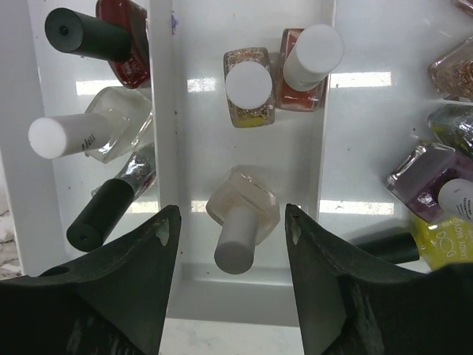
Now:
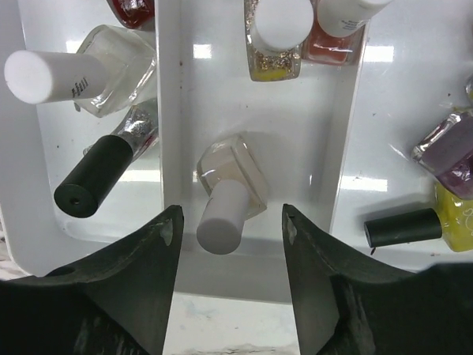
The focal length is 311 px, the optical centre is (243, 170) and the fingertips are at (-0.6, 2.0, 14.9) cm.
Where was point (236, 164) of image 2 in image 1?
[237, 194]
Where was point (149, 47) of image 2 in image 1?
[147, 101]
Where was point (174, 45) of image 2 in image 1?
[168, 98]
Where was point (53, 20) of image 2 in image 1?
[67, 80]
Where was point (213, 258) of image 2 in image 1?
[215, 285]
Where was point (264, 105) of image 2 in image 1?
[250, 145]
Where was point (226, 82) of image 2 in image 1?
[215, 127]
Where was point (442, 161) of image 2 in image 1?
[409, 190]
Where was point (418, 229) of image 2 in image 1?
[397, 253]
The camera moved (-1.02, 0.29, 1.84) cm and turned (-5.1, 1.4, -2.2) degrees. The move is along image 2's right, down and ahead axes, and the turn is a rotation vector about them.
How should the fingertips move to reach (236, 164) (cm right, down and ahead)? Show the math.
In image 1: (237, 194)
Lens distortion: small
Corrected for the turn = (237, 194) rotated by (5.1, -1.4, 2.2) degrees = (229, 166)
Parallax in x = 229 − 236 = -7 px, too small to triangulate
Depth ≈ 14.5 cm
Right of the camera = (x − centre x) × depth / focal length = (236 − 243) × 14.5 / 311 = -0.3 cm
Down from the camera = (y − centre y) × depth / focal length = (164 − 170) × 14.5 / 311 = -0.3 cm
From the fingertips = (right, down, depth) − fingertips = (-0.3, -0.3, 14.5) − (-0.6, 2.0, 14.9) = (0.3, -2.3, -0.4) cm
If I closed now, would that point be between the fingertips? maybe
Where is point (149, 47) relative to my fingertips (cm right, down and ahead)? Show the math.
In image 1: (147, 101)
Lens distortion: small
Corrected for the turn = (147, 101) rotated by (5.1, -1.4, 2.2) degrees = (139, 67)
Parallax in y = 67 − 47 = 20 px
Pixels from centre = 67 − 170 = -103 px
Depth = (focal length × move down − pixels from centre × move ahead) / parallax = (311 × 0.29 − (-103) × 1.84) / 20 = (90.19 − (-189.52)) / 20 = 279.71 / 20 = 14.0 cm
Right of the camera = (x − centre x) × depth / focal length = (149 − 243) × 14.0 / 311 = -4.2 cm
Down from the camera = (y − centre y) × depth / focal length = (47 − 170) × 14.0 / 311 = -5.5 cm
From the fingertips = (right, down, depth) − fingertips = (-4.2, -5.5, 14.0) − (-0.6, 2.0, 14.9) = (-3.6, -7.5, -0.9) cm
If I closed now, would that point be between the fingertips? no
